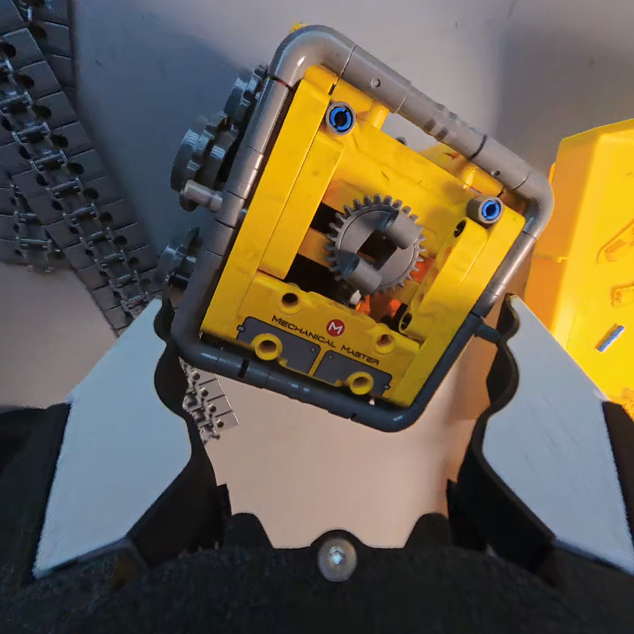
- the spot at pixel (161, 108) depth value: 188 millimetres.
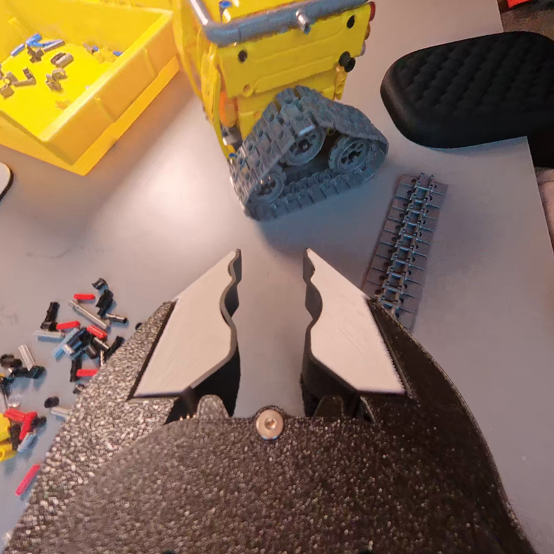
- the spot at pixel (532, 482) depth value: 133 millimetres.
